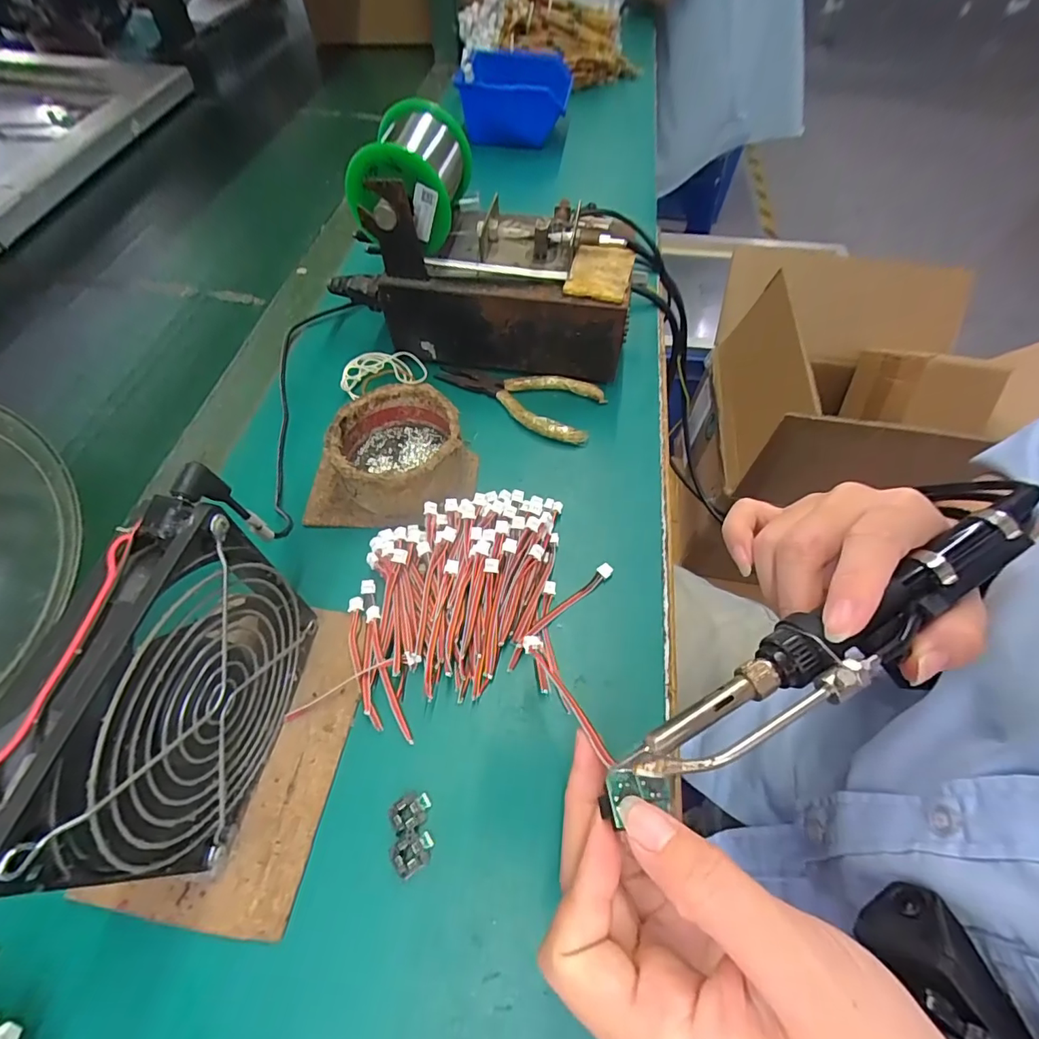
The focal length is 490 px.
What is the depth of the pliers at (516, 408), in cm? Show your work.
Edges: (437, 375), (605, 402)
Actual span across the line of sight ≈ 13.1 cm
Apparent span = √((605 - 437)² + (402 - 375)²) = 170 px
Distance from the camera = focal length · actual span / apparent span = 490 · 13.1 / 170 = 37.8 cm
